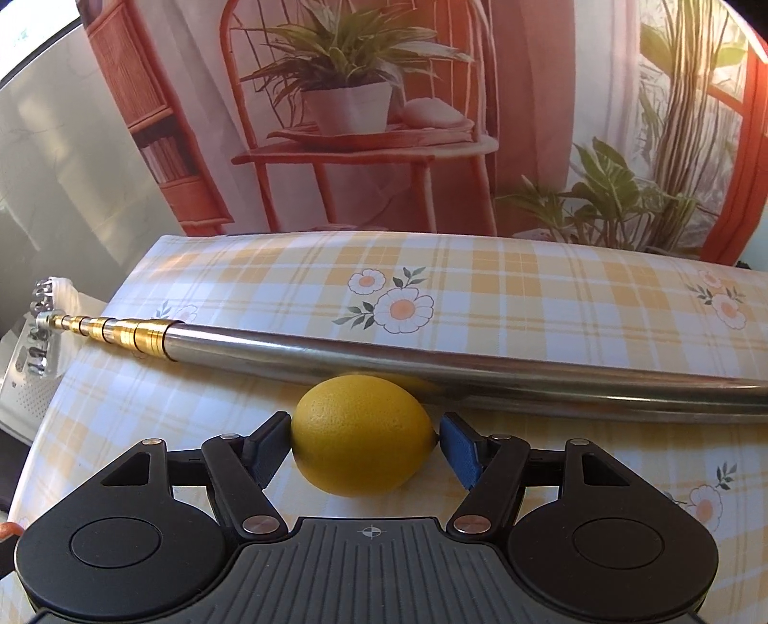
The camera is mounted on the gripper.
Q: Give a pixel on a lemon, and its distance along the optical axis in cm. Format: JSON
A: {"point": [363, 435], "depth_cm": 11.8}
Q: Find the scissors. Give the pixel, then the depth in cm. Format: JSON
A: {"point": null, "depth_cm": null}
